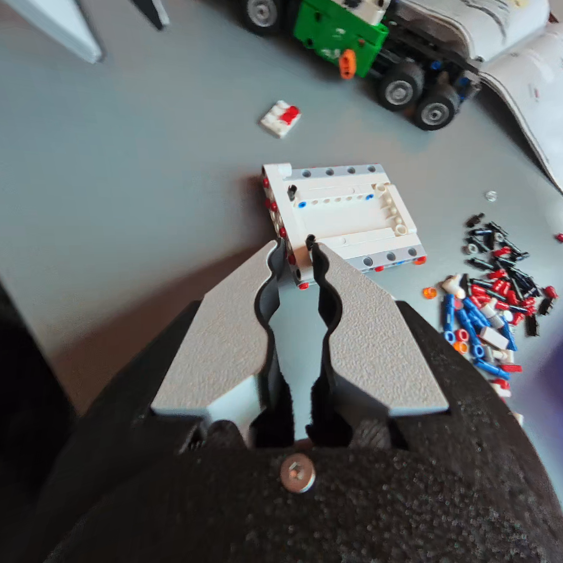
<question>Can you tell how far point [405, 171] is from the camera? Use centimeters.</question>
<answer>~20.5 centimeters</answer>
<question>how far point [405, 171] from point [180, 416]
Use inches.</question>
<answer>~8.3 inches</answer>
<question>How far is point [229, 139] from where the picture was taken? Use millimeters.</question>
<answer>~178 millimeters</answer>
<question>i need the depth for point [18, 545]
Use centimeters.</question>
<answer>~14.7 centimeters</answer>
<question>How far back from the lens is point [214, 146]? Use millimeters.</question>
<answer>~175 millimeters</answer>
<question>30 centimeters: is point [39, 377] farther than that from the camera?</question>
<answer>no</answer>
